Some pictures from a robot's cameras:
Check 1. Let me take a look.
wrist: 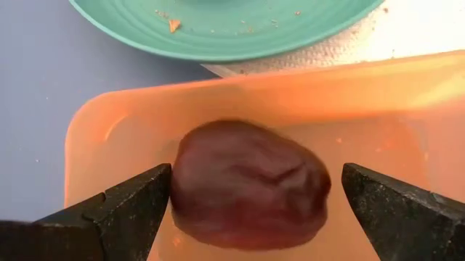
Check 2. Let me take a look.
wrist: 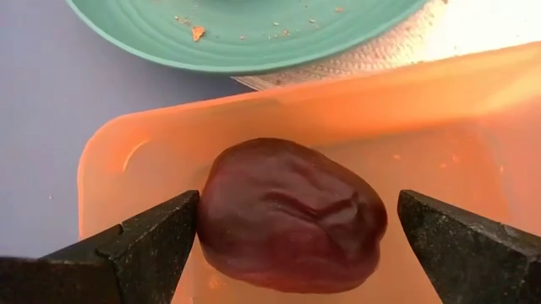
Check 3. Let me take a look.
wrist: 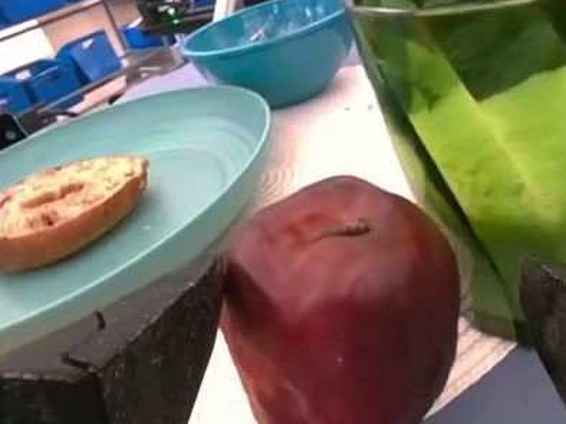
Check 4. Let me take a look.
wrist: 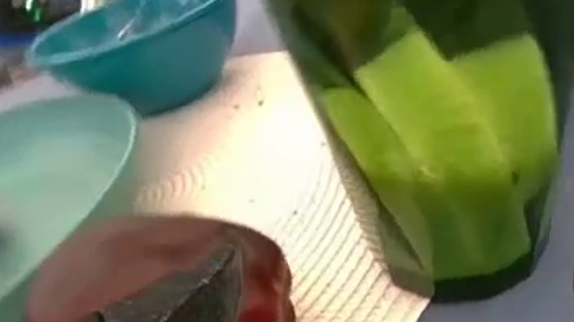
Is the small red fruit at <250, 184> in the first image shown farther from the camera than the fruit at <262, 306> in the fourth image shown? nope
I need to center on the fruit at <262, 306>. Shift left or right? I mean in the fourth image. left
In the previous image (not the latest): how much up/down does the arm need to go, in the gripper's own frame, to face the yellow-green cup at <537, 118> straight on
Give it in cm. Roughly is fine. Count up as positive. 4
